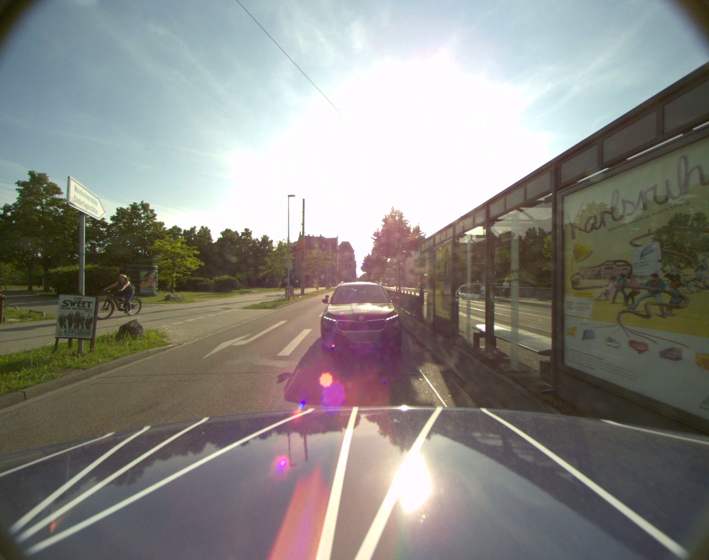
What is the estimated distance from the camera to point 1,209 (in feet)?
88.2

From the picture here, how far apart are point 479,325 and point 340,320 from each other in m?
5.35

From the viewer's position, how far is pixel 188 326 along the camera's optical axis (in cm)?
912

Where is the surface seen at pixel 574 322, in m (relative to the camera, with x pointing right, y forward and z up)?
(2.06, 2.34, -0.37)

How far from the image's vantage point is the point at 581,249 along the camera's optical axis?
2.28 m

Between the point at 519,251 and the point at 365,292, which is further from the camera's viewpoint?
the point at 365,292

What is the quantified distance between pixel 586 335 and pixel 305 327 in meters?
8.11

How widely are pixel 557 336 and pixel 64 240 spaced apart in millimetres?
48622

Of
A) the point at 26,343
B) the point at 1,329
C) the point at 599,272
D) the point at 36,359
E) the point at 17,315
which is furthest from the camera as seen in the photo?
the point at 17,315

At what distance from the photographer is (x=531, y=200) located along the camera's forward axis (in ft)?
9.70

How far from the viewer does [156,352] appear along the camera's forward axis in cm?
609

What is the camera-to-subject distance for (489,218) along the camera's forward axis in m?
3.87

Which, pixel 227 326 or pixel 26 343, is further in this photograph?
pixel 227 326

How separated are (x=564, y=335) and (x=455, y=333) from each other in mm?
2895

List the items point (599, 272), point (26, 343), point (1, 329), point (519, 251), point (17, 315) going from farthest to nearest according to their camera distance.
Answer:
point (17, 315), point (1, 329), point (26, 343), point (519, 251), point (599, 272)

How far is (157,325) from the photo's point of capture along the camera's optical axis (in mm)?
9163

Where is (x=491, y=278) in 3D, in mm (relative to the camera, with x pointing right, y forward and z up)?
(2146, 3929, 69)

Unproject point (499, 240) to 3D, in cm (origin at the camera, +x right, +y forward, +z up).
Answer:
(381, 661, 111)

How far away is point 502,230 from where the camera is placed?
3.87 metres

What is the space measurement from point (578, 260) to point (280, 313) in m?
13.1

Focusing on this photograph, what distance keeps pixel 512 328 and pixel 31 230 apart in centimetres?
4416

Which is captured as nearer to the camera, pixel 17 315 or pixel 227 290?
pixel 17 315

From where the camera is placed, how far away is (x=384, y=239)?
592 inches
